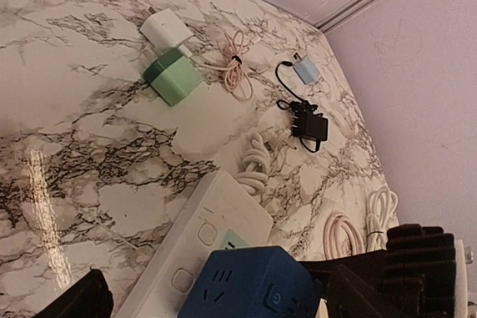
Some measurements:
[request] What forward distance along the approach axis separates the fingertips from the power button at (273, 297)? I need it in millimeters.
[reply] 22 millimeters.
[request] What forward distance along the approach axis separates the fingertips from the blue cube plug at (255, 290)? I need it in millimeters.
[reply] 23 millimeters.
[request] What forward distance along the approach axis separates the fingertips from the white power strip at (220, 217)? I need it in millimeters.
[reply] 113 millimeters.
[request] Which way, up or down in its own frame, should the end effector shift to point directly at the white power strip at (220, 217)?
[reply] Down.
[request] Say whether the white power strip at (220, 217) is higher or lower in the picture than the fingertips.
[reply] Higher.
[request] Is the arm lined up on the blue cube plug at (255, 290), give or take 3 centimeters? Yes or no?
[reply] No.
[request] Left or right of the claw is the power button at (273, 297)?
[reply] Right.
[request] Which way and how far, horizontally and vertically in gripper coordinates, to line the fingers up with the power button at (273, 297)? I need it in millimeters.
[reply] 30 millimeters to the right, then 42 millimeters down.
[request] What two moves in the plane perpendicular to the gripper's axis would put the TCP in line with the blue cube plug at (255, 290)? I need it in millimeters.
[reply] 20 millimeters to the right, then 37 millimeters down.
